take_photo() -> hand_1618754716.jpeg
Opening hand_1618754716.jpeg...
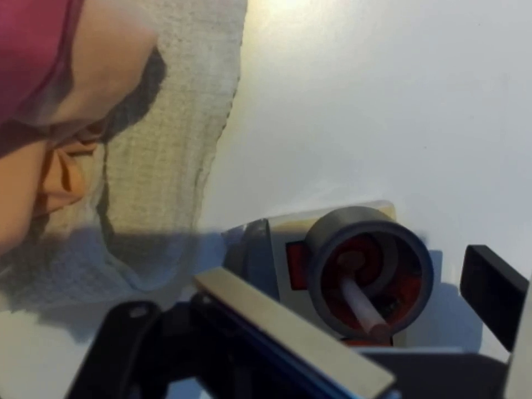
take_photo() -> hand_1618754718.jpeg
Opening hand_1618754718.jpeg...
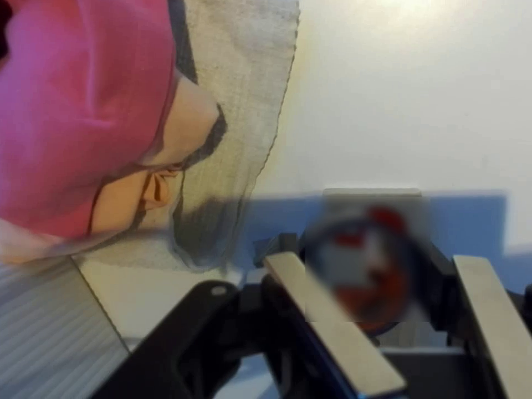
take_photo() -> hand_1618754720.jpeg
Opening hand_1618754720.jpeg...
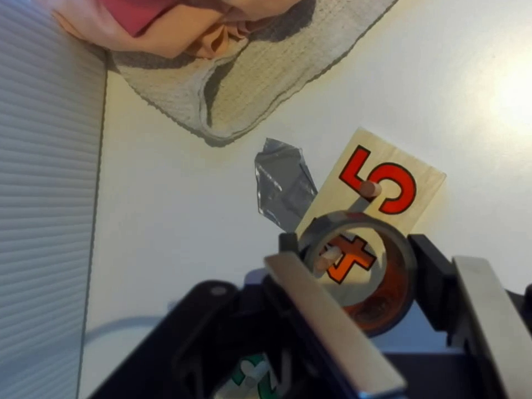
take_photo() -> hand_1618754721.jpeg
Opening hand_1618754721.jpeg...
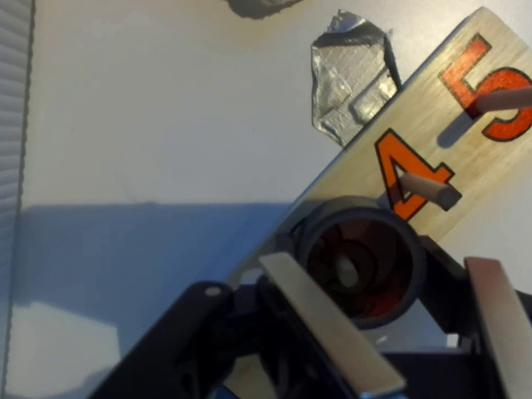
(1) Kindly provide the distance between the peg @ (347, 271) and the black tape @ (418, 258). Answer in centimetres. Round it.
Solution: About 3 cm.
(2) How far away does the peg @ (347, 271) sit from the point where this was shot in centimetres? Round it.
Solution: About 16 cm.
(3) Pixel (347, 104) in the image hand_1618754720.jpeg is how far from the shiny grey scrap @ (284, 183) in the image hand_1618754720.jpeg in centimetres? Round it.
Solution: About 6 cm.
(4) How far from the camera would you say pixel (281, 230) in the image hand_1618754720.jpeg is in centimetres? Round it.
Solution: About 25 cm.
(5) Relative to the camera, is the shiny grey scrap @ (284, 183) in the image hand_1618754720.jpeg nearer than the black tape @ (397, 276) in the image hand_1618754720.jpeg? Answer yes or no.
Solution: No.
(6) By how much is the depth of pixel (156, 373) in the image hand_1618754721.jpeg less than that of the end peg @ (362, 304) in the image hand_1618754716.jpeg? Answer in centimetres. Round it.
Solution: 6 cm.
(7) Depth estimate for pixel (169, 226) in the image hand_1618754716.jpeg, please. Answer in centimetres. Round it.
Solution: About 18 cm.
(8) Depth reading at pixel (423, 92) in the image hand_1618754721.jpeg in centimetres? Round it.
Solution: About 16 cm.
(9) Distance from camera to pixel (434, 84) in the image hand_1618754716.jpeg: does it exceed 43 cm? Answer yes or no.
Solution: No.
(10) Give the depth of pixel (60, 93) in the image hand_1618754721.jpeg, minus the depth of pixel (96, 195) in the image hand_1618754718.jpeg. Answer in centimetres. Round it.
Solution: -6 cm.
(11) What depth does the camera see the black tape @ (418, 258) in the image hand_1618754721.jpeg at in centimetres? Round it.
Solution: About 14 cm.
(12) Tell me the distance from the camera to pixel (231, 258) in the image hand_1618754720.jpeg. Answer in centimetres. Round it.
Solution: About 26 cm.
